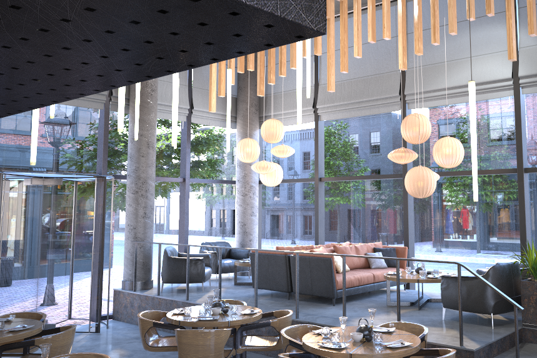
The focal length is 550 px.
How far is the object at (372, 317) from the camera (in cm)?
538.5
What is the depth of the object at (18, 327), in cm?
556.2
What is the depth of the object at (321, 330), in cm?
539.6
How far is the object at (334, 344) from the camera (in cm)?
487.4
